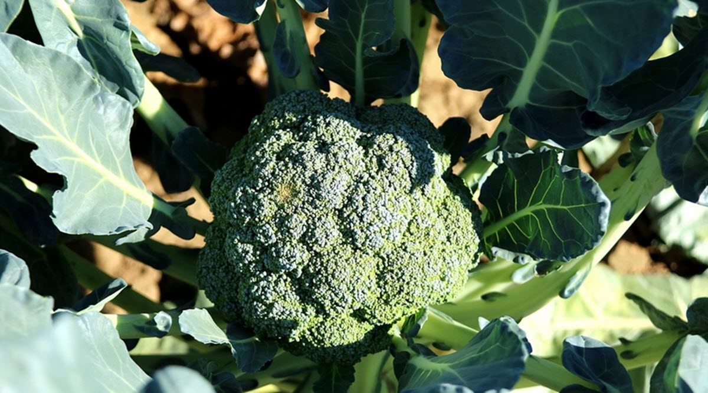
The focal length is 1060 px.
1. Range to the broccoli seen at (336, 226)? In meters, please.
Close to 0.581 meters.
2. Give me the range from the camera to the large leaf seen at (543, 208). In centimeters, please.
I'd say 58.4 centimeters.
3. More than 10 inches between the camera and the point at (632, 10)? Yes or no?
Yes.
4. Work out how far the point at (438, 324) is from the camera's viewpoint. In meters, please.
I'd say 0.625 meters.
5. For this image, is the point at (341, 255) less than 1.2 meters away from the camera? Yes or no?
Yes.
